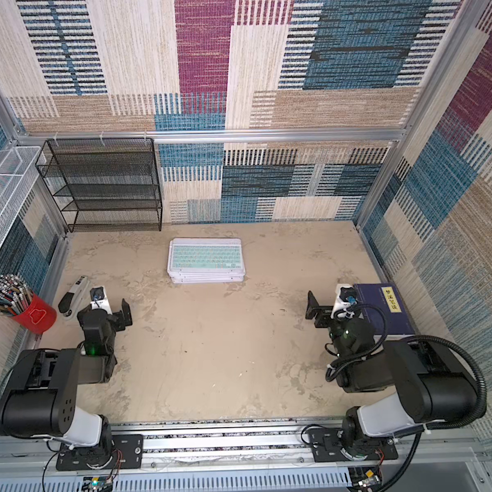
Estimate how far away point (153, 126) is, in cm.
95.1
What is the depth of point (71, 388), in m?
0.478
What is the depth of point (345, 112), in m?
0.927
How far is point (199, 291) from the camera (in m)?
1.050
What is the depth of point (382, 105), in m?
0.912
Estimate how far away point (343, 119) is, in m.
0.943
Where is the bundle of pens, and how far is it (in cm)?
(11, 295), 83.3 cm
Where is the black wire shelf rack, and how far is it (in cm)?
(96, 184), 112.0 cm
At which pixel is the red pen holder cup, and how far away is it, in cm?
(38, 318), 89.8 cm
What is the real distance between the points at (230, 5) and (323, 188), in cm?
67.3
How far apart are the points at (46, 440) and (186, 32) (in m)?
0.895
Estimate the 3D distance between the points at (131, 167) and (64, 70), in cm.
33.7
